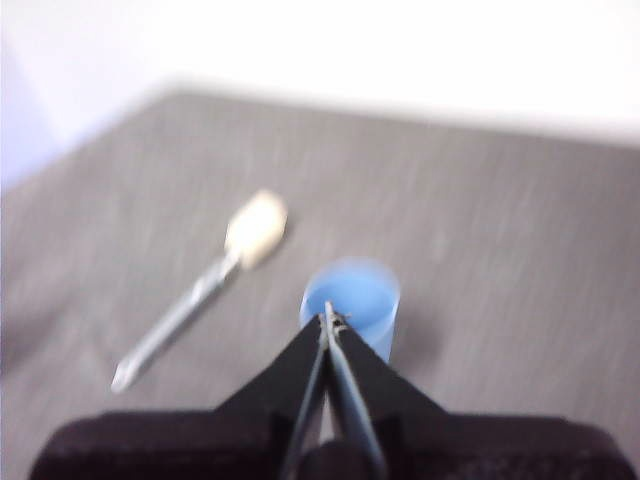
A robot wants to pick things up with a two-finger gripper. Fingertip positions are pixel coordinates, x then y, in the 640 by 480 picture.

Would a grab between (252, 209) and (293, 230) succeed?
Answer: No

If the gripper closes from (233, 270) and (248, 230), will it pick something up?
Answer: No

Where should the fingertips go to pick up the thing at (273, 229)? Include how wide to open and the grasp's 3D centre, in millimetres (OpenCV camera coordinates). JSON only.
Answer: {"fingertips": [[222, 242], [268, 258]], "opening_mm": 78, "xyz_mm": [-109, 15, 589]}

